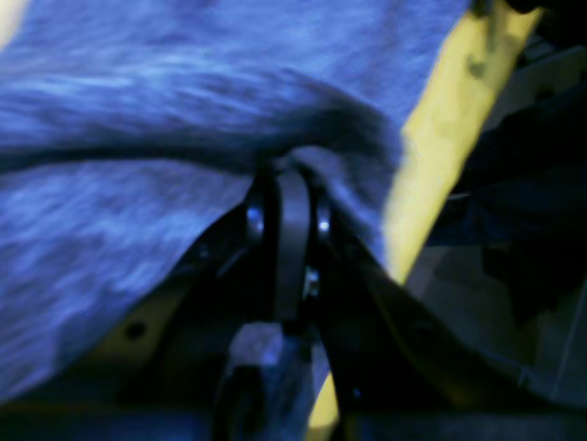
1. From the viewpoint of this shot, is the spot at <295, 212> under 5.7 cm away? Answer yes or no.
no
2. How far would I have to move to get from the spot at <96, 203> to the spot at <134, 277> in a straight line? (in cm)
They're about 2.7 cm apart.
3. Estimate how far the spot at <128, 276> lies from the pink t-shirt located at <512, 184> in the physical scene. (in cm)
I can't answer that: there isn't a pink t-shirt in the photo.
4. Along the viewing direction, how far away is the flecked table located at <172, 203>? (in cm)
This photo doesn't show any flecked table.
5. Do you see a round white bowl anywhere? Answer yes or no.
no
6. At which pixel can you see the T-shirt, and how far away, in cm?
<73, 184>, 10.5 cm
